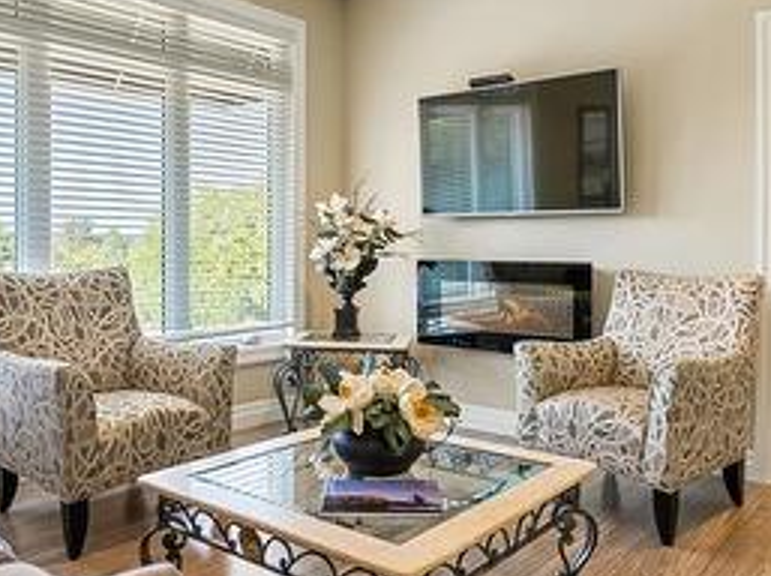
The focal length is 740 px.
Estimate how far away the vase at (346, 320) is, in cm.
417.6
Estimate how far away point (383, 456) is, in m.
2.045
